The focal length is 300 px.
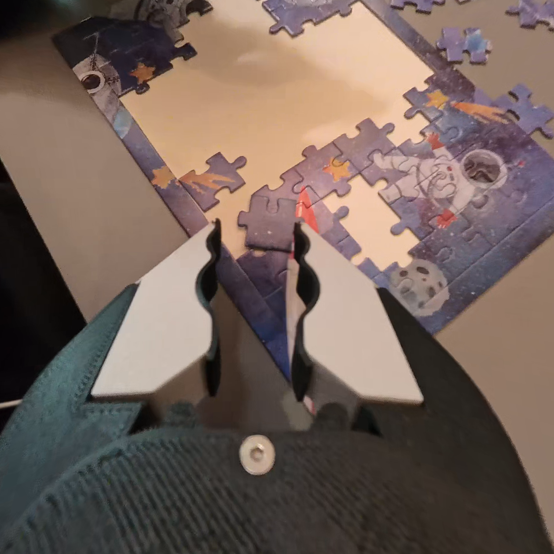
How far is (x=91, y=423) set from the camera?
5.9 centimetres

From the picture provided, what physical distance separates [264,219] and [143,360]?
118 mm

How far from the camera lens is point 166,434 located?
0.178 feet

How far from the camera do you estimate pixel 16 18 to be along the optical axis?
0.597 ft

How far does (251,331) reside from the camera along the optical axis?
163 millimetres

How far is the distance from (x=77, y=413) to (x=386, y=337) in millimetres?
72

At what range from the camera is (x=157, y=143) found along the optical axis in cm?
17.6

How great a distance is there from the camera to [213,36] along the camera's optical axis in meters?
0.192

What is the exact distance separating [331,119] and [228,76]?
0.251ft

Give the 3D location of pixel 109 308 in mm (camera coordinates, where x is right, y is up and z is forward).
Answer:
(-48, -8, 82)

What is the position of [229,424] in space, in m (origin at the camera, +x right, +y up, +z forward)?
(-0.025, -0.073, 0.155)

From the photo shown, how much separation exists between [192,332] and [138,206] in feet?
0.408

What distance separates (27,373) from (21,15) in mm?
245

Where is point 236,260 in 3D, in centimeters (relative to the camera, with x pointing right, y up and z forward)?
(-2.4, 1.0, 16.8)

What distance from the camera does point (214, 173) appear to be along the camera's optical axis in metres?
0.176

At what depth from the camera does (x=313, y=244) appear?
0.375 ft

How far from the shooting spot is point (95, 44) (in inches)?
7.22

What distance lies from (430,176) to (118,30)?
9.27 inches
